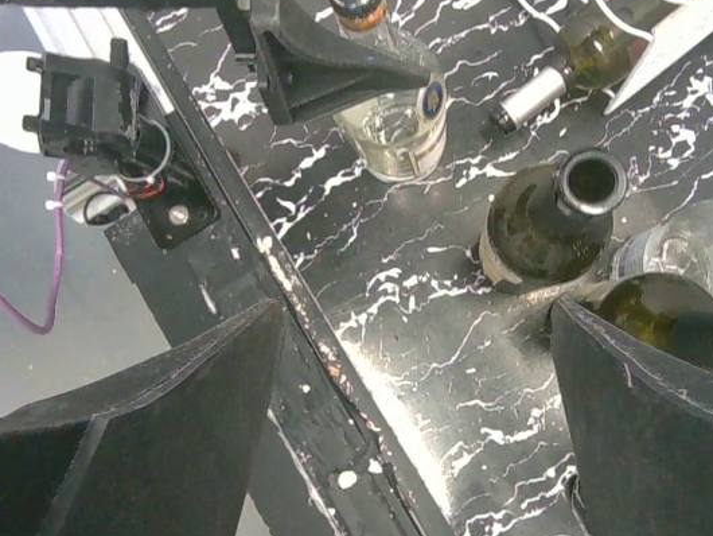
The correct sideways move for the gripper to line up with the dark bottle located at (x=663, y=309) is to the right.
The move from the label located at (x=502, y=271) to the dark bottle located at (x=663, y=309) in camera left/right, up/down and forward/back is 3 in to the right, 1 in down and 3 in back.
